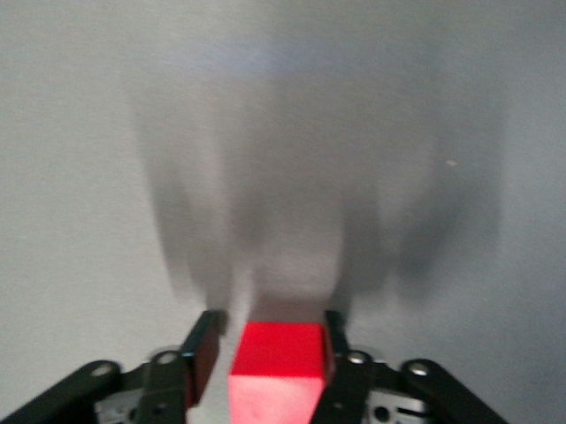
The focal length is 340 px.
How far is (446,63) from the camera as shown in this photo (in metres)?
0.12

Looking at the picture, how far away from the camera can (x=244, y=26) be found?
4.88 inches

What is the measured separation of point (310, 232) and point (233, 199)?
0.03m

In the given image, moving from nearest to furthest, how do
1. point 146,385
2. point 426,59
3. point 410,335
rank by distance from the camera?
point 146,385 → point 426,59 → point 410,335

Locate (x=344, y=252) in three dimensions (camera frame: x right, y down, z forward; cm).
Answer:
(2.5, 1.6, 14.2)

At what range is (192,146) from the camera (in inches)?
5.33

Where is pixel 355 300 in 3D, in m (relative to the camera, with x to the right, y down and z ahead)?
(0.030, 0.038, 0.147)

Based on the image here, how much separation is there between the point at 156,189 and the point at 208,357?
0.07 metres

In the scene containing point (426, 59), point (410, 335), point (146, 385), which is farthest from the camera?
point (410, 335)

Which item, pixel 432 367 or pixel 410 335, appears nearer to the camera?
pixel 432 367

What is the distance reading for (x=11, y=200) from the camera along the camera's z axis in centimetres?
14.4

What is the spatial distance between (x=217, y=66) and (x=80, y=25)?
0.05 metres

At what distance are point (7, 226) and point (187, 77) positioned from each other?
10.3 centimetres

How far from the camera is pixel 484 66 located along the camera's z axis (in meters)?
0.12

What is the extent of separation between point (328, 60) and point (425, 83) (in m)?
0.04

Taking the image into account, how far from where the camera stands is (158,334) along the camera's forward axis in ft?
0.51

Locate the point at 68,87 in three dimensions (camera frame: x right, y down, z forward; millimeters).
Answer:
(-85, -49, 132)

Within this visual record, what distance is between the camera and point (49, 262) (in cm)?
15.0

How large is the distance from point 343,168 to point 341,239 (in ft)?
0.10

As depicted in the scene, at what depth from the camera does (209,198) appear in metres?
0.14

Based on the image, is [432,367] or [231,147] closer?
[432,367]

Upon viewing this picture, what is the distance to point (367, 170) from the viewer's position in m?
0.13
